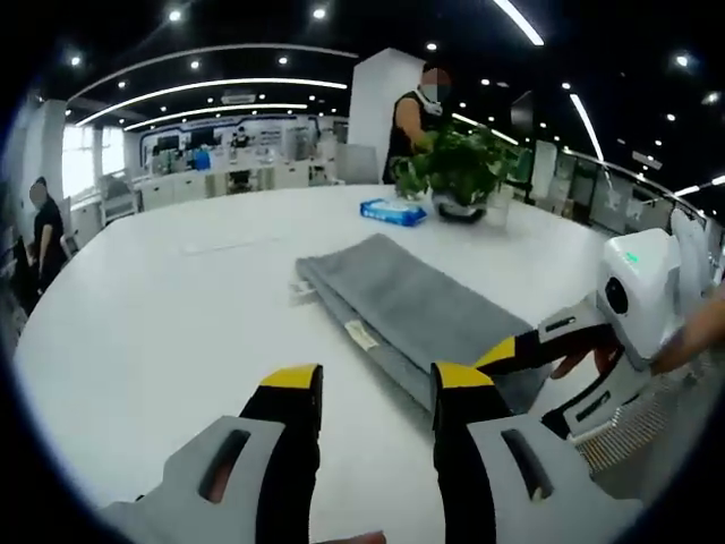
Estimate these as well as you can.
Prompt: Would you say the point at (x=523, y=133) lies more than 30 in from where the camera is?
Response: yep

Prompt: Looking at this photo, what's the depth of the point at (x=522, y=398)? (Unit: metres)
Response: 0.163 m

